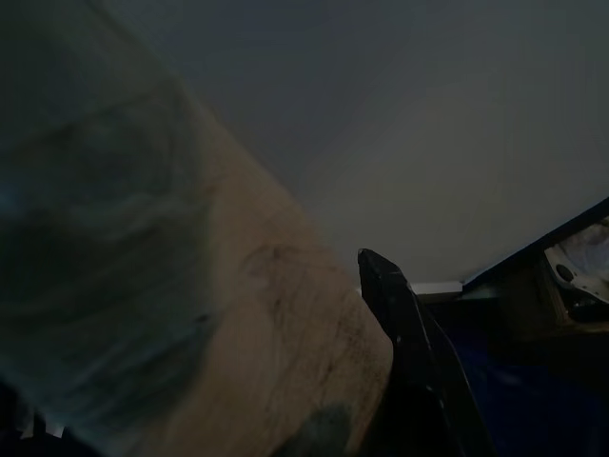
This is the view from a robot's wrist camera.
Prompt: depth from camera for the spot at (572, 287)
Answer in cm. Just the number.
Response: 62.1

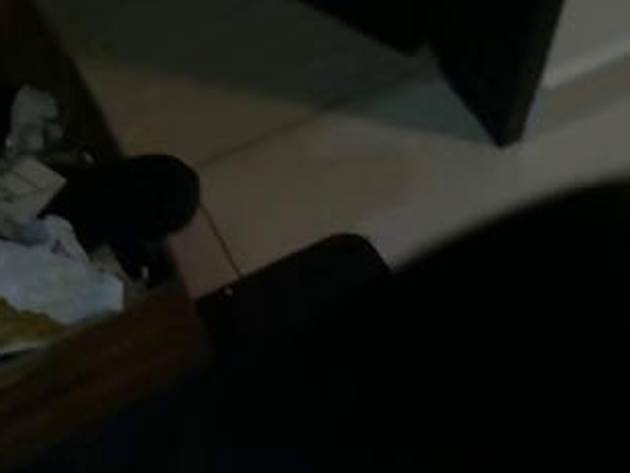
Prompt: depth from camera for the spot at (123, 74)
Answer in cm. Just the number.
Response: 108.4

